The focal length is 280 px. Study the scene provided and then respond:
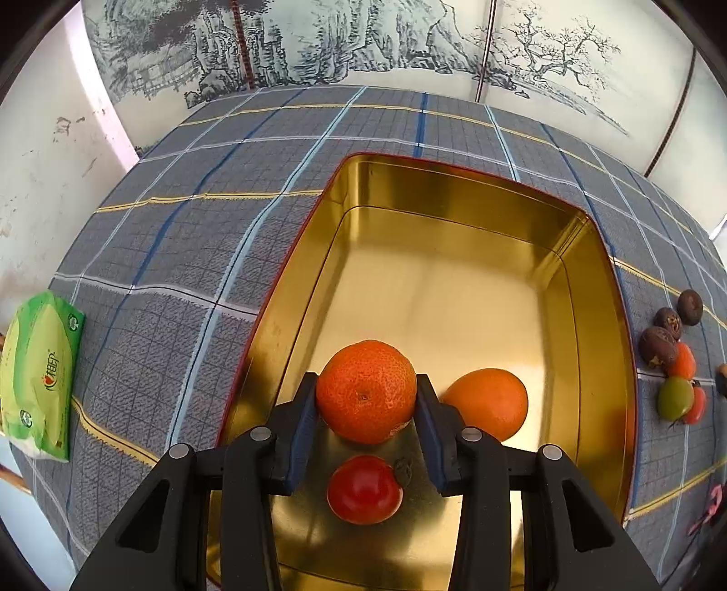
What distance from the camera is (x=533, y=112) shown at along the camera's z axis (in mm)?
401

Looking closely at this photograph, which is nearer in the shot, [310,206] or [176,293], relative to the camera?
[176,293]

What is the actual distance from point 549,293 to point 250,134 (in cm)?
36.1

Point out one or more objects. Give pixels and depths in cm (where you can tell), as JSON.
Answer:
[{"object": "red tomato", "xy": [365, 490], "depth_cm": 9.0}, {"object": "open gold tin", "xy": [455, 182], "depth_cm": 16.1}, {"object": "green tissue pack", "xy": [39, 373]}, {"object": "mandarin", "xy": [366, 391], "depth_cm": 9.5}]

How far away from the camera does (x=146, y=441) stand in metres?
0.115

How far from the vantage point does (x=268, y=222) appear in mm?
188

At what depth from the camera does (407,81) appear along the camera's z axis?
0.422m

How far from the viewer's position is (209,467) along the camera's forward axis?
61 mm

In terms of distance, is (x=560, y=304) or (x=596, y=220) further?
(x=596, y=220)

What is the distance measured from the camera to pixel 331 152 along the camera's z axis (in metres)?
0.243

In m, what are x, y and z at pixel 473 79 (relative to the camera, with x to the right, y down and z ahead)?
(0.219, -0.460, 0.390)

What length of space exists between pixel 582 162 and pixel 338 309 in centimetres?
41.5

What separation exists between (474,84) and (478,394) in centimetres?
59.8

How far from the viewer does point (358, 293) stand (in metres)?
0.164

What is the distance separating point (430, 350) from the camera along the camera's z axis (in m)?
0.147

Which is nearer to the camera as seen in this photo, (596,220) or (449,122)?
(596,220)

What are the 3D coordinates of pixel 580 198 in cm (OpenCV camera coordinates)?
(24.0, -12.0, 22.3)

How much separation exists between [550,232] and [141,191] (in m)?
0.427
